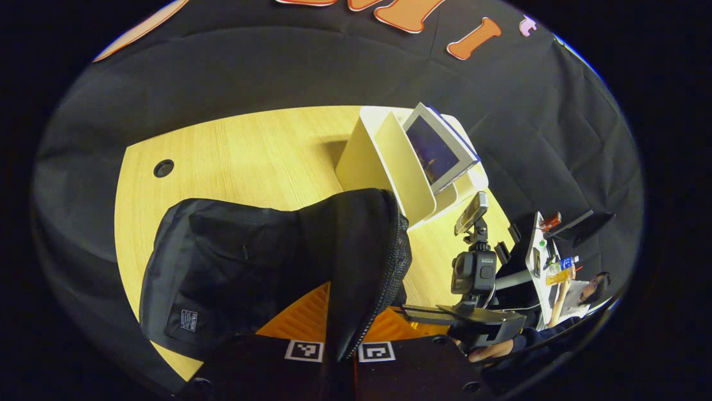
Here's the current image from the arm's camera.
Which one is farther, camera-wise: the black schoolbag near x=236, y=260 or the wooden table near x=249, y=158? the wooden table
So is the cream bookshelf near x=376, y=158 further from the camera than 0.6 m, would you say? no
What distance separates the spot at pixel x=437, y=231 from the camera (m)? about 0.509 m
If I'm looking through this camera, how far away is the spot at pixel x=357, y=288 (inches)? about 3.7 in
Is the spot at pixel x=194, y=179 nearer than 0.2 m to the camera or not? no
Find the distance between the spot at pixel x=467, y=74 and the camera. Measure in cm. about 54.1 cm
